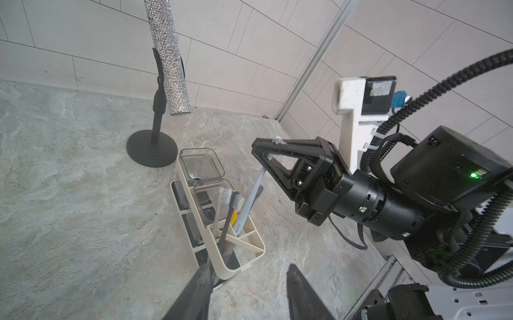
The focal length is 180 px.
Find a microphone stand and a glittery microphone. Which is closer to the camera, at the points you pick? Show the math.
Microphone stand: at (152, 149), depth ≈ 42.8 cm
Glittery microphone: at (171, 55), depth ≈ 29.5 cm
Depths: 29.5 < 42.8
Answer: glittery microphone
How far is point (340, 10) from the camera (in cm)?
65.7
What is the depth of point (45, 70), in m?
0.422
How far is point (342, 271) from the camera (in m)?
0.477
